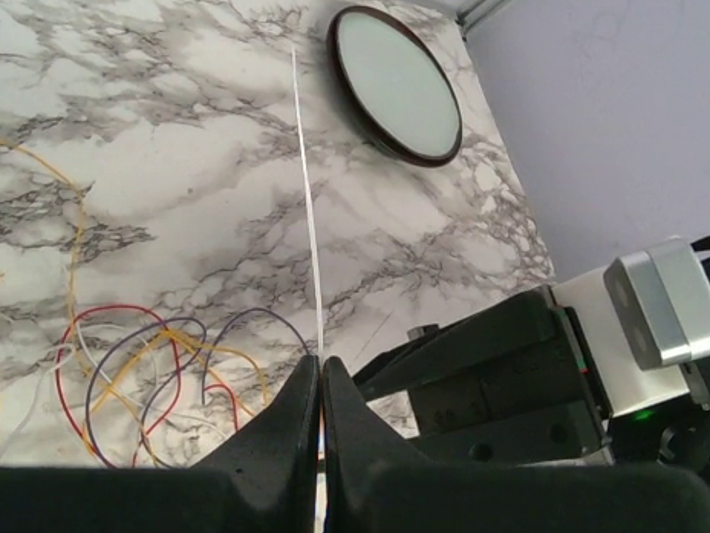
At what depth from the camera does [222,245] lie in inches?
18.79

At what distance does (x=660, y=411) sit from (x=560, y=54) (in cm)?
68.5

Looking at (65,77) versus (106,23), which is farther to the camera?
(106,23)

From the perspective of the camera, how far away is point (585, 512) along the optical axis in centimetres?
3.2

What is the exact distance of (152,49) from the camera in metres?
0.502

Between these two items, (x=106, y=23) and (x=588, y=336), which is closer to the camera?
(x=588, y=336)

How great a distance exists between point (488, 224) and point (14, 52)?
0.535 m

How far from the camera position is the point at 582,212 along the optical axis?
861mm

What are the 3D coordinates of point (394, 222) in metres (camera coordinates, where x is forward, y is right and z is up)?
(0.629, 0.040, 0.045)

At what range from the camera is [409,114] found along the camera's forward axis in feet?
2.241

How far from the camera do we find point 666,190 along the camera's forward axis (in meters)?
0.785

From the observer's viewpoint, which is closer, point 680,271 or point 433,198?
point 680,271

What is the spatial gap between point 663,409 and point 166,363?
307mm

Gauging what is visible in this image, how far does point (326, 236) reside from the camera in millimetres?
558

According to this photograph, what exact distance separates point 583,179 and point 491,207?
179mm

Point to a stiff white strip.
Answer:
(305,172)

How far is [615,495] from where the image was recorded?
0.109 ft

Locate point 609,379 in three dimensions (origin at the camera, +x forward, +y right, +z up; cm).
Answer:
(24.8, 10.4, -4.6)
